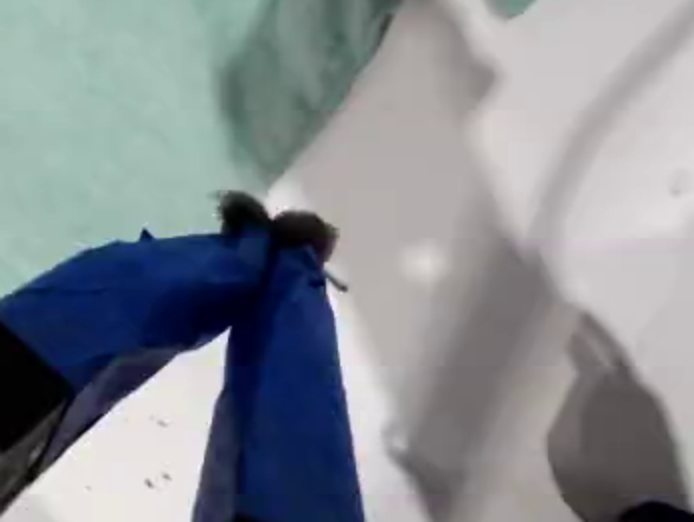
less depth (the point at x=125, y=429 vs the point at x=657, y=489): point at x=657, y=489
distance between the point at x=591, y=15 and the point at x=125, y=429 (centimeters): 20
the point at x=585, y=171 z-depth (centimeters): 27
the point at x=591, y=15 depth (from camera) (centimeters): 25
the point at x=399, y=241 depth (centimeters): 29
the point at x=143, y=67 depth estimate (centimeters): 28
